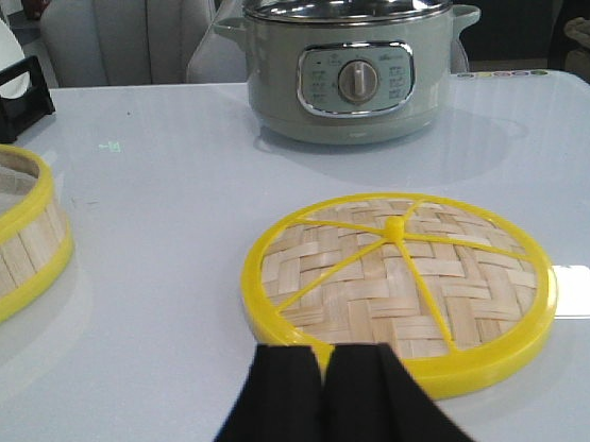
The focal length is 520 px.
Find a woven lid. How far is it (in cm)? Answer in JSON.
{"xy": [400, 276], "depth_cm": 34.6}
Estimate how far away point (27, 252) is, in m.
0.39
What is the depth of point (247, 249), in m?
0.45
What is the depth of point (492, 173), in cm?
54.7
